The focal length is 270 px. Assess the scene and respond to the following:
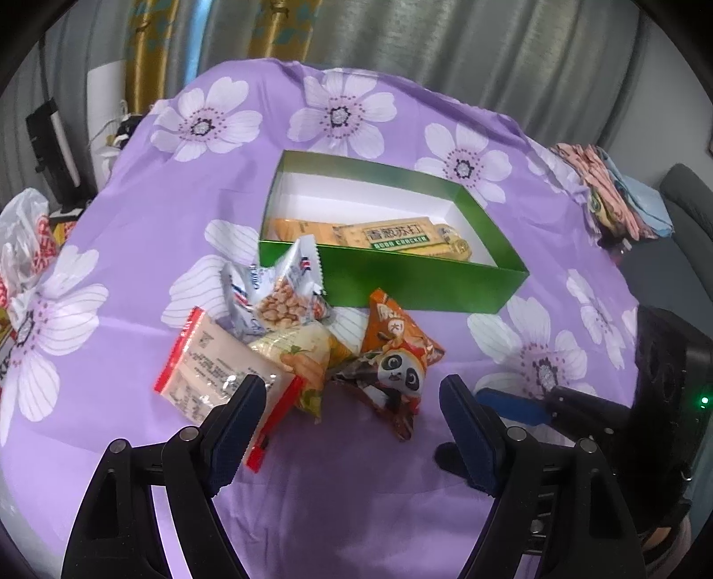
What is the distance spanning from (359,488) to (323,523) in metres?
0.034

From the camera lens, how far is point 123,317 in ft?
0.576

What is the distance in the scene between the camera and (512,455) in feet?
0.203

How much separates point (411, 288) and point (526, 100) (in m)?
1.157

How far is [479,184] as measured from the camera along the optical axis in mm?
536

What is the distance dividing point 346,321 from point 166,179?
0.351 m

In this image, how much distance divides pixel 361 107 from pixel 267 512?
24.50 inches

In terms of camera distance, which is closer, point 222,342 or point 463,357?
point 222,342

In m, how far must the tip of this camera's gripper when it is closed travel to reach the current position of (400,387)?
0.048

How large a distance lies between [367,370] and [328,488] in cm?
8.2

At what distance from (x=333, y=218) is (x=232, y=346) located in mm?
232

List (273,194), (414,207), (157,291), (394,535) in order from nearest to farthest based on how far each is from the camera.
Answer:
1. (394,535)
2. (157,291)
3. (273,194)
4. (414,207)

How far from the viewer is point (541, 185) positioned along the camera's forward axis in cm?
50.9

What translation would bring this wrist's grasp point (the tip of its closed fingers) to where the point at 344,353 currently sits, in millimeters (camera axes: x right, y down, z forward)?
(-7, 0, 59)

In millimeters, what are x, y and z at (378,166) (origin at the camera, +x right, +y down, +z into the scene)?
(32, -184, 334)

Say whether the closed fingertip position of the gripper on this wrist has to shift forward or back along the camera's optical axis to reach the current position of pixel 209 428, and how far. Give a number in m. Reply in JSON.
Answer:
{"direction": "back", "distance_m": 0.058}

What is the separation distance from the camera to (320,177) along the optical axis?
0.337 metres

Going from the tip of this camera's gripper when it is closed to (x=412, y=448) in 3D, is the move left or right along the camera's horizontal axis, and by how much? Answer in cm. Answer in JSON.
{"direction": "right", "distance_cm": 4.3}

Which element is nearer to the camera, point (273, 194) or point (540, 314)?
point (273, 194)

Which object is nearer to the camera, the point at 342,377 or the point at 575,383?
the point at 342,377

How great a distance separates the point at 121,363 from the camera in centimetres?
15.3

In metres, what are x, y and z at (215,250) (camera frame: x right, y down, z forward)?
(-0.137, -0.053, 0.244)

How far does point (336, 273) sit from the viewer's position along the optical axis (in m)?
0.216

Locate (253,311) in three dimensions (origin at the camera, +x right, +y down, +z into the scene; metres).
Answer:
(-0.063, 0.005, 0.164)

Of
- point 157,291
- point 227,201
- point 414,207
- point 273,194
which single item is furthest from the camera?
point 414,207

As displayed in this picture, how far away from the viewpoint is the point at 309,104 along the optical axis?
16.52 inches

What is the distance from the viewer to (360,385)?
0.536 feet
